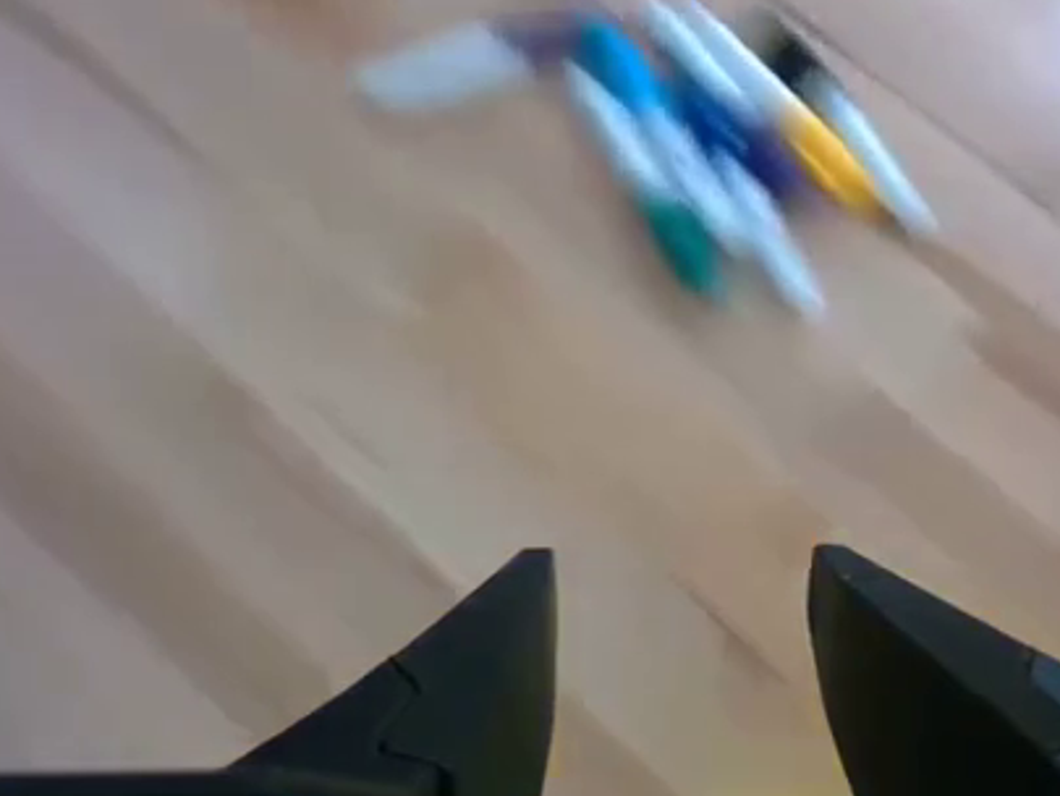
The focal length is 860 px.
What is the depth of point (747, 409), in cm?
27.0
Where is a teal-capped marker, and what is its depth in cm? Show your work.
Position in the image: (679, 231)
Endpoints: (577, 63), (716, 295)
Apparent size = sqrt((716 - 577)^2 + (295 - 63)^2) = 270 px
True size: about 9.3 cm
Depth = focal length * true size / apparent size = 860 * 9.3 / 270 = 29.6 cm
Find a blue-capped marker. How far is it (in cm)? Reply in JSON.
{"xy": [608, 51], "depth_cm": 28.5}
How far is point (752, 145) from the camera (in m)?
0.28
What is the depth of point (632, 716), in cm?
25.2
